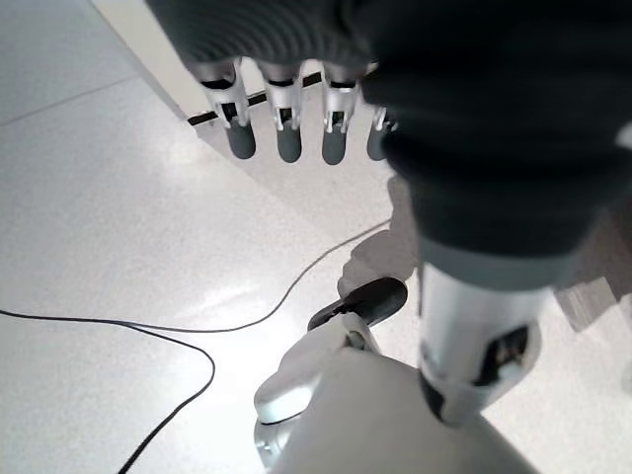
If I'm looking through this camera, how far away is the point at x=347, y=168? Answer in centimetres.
roughly 61.3 cm
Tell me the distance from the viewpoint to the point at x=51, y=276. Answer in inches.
roughly 25.1 in
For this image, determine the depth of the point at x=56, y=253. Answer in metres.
roughly 0.646 m
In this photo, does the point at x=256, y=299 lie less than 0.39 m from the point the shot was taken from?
no
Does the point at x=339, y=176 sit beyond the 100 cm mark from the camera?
no
